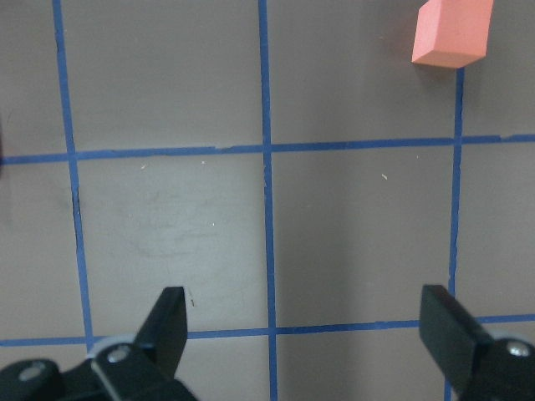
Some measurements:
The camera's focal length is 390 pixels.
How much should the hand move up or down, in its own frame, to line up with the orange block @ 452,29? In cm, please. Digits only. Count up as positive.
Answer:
16.3
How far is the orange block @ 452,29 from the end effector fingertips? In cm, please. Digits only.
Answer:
38.3
